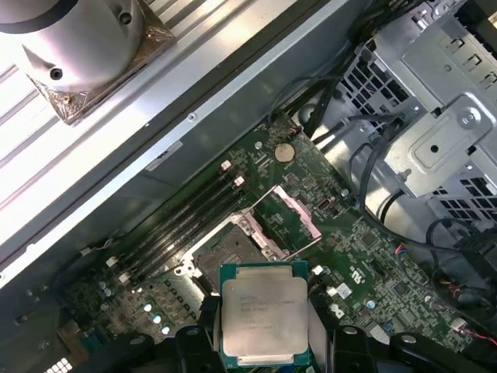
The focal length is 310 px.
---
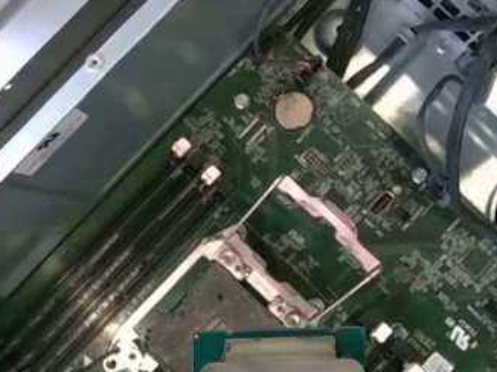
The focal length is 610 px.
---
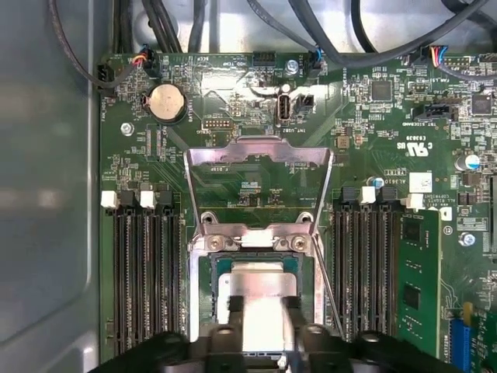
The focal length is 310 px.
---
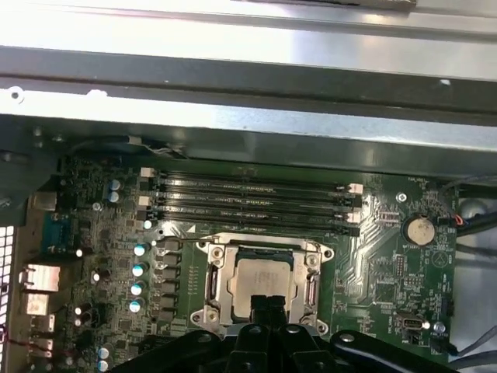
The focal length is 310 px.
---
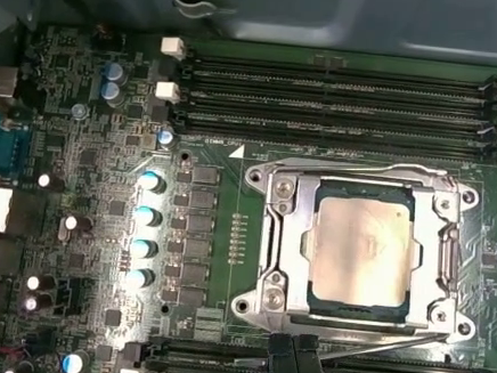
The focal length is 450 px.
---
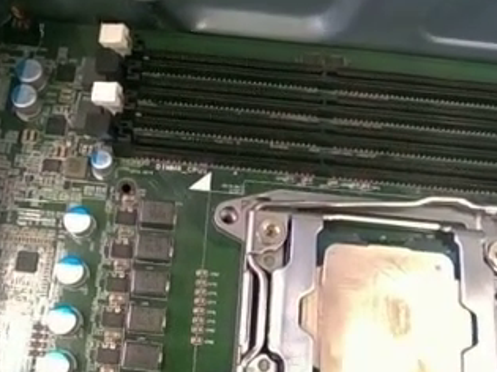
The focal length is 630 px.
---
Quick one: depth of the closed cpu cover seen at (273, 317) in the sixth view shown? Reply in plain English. It's 0.181 m away.
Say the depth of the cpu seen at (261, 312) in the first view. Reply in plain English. It's roughly 0.152 m from the lens.
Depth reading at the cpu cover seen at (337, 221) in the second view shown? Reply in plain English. That's 0.314 m.
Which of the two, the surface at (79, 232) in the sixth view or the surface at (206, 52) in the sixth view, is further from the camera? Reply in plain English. The surface at (206, 52) in the sixth view lies farther out.
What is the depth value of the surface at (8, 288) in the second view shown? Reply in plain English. It's roughly 0.314 m from the lens.
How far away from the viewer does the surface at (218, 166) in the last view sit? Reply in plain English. Roughly 0.197 m.
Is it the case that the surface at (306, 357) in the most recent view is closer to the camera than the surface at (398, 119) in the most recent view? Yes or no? yes
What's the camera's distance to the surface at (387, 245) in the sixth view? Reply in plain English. The surface at (387, 245) in the sixth view sits about 0.192 m away.
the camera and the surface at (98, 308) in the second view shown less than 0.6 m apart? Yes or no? yes
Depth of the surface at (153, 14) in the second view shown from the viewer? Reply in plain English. Close to 0.173 m.
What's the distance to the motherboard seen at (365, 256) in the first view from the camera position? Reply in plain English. I'd say 0.311 m.
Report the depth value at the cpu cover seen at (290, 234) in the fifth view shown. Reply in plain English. 0.189 m from the camera.
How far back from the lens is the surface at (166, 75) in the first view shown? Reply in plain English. Roughly 0.348 m from the viewpoint.
